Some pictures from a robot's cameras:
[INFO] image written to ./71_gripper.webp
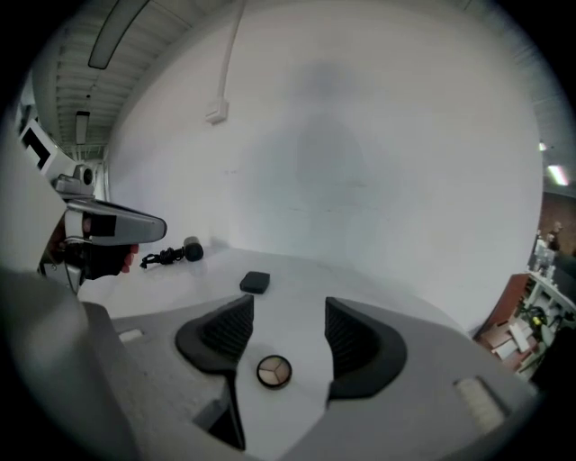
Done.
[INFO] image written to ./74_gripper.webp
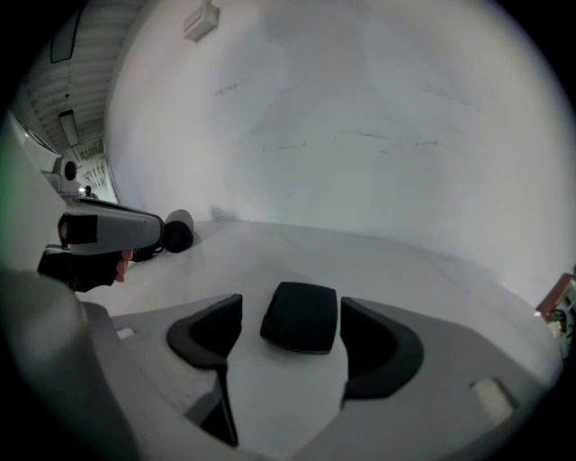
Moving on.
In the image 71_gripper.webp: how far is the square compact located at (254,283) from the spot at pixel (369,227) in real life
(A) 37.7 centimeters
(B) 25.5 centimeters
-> A
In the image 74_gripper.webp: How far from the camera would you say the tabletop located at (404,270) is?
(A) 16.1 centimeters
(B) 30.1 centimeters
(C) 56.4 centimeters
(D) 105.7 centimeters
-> A
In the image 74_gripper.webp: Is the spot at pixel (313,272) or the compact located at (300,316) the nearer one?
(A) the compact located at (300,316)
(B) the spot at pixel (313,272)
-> A
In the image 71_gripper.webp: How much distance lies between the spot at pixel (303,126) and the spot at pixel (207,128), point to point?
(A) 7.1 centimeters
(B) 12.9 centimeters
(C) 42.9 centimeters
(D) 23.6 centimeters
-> C
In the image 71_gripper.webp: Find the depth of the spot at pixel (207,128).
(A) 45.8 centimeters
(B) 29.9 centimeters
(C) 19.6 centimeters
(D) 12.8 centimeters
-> A
